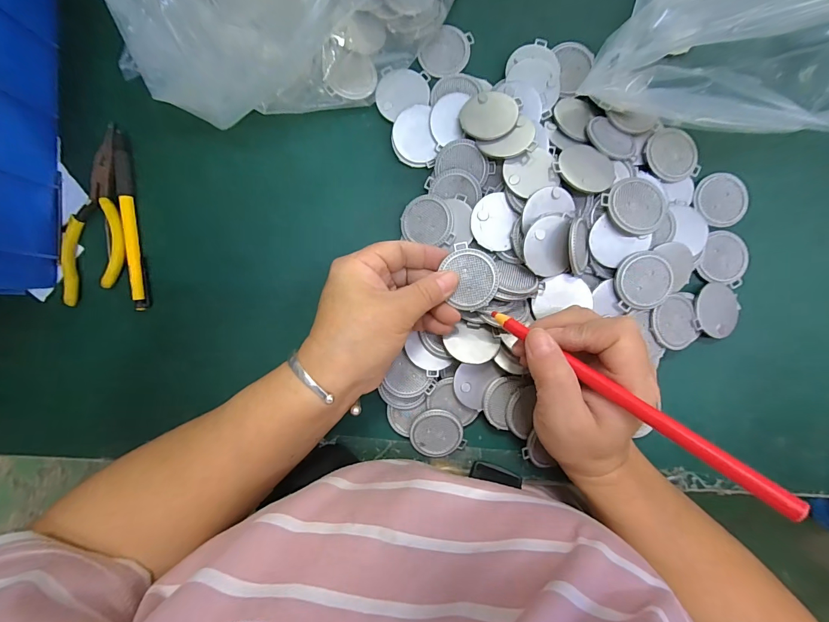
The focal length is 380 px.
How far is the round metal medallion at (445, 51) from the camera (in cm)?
29.7
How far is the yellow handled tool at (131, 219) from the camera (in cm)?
29.9
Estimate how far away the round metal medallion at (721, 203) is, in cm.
29.3
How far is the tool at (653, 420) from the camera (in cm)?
19.9
